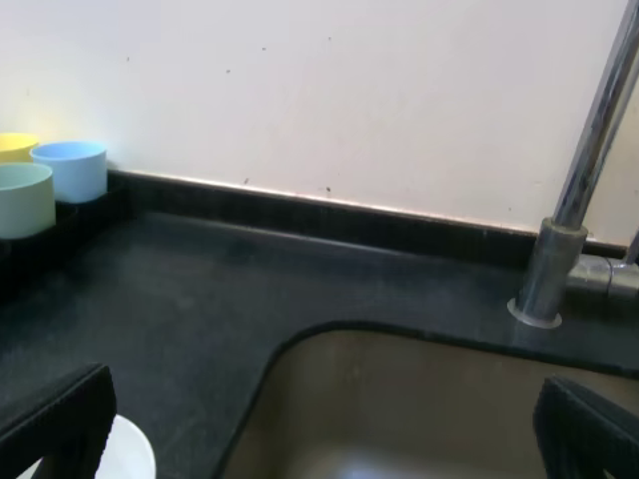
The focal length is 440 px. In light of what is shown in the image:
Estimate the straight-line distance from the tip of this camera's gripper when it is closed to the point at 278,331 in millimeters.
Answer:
267

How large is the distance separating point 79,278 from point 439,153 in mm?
385

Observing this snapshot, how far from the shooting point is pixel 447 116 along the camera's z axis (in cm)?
45.5

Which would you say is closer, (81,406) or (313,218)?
(81,406)

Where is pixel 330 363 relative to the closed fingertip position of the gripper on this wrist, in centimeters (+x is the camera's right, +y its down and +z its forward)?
(0.7, 7.5, 27.2)

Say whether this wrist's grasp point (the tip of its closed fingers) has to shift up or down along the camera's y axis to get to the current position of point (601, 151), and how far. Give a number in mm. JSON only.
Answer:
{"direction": "up", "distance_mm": 100}

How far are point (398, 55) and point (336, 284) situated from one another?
0.240 metres

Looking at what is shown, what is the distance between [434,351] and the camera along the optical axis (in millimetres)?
374

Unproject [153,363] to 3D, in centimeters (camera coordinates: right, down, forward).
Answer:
(-12.0, 9.0, 31.7)

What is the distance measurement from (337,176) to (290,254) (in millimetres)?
107

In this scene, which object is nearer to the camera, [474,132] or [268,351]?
[268,351]

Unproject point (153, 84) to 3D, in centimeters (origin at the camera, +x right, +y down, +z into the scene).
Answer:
(-19.0, -17.8, 50.4)

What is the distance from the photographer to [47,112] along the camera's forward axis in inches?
21.45

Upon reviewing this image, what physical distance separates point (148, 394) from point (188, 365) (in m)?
0.035

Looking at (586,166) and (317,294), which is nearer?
(586,166)

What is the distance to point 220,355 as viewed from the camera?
1.078ft

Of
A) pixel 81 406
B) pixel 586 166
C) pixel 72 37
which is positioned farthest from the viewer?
pixel 72 37

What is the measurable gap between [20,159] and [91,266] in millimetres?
155

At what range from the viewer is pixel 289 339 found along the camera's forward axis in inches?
13.86

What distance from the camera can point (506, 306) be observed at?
42.0 centimetres

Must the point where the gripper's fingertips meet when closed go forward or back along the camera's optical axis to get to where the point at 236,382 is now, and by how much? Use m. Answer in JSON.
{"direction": "forward", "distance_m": 0.207}

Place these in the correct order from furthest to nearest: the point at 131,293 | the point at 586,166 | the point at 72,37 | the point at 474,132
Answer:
the point at 72,37
the point at 474,132
the point at 131,293
the point at 586,166

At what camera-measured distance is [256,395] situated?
0.297 metres

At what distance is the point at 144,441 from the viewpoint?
0.248 meters

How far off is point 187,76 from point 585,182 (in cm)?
41.5

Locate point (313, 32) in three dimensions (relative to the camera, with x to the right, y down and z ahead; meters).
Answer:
(-0.006, -0.212, 0.448)

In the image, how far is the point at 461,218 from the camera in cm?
49.6
